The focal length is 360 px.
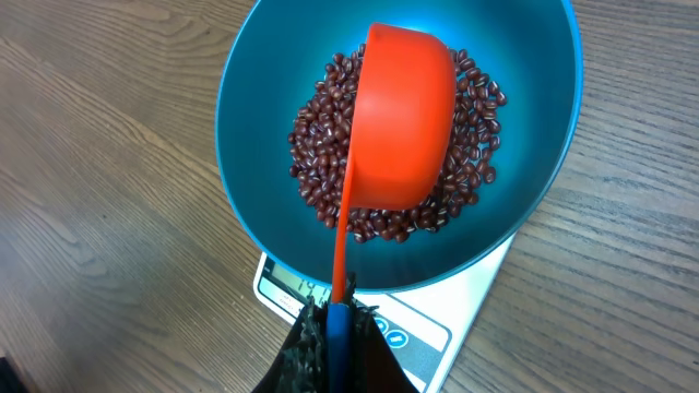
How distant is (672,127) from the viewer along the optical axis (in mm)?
186

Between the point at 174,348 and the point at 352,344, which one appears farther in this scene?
the point at 174,348

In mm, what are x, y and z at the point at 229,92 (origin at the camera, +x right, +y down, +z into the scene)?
(-64, -56, 193)

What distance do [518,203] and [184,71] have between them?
1.131ft

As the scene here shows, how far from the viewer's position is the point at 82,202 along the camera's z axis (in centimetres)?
41.8

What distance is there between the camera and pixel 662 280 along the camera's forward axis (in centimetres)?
18.2

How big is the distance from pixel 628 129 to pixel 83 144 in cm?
53.1

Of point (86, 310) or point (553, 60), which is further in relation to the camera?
point (86, 310)

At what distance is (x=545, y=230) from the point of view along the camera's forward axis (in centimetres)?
20.7

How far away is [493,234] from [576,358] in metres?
0.119

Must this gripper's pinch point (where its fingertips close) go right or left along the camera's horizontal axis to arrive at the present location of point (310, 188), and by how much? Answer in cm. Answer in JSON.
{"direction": "left", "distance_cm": 2.1}

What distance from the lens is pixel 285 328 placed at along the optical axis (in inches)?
11.01

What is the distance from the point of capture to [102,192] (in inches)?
15.84

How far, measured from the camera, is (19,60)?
20.45 inches

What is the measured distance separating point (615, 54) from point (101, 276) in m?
0.497

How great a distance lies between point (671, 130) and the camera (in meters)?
0.186

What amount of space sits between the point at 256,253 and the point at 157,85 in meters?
0.221

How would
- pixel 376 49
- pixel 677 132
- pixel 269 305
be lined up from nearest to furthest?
1. pixel 376 49
2. pixel 677 132
3. pixel 269 305

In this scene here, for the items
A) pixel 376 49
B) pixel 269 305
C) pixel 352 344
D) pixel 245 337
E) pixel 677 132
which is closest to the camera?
pixel 352 344

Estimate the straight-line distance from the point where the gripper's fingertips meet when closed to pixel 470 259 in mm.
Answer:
57

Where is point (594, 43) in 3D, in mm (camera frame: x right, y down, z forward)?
(145, -89, 205)

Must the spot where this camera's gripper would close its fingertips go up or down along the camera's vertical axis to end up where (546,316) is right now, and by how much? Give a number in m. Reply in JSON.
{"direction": "down", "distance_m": 0.035}

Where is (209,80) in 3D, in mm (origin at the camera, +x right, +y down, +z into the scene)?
(-133, -111, 341)

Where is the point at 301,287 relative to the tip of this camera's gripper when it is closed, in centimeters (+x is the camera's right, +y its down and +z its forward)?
(-3.2, 3.3, 16.3)

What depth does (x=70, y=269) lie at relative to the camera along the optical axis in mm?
418

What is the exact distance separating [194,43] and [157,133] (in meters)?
0.100
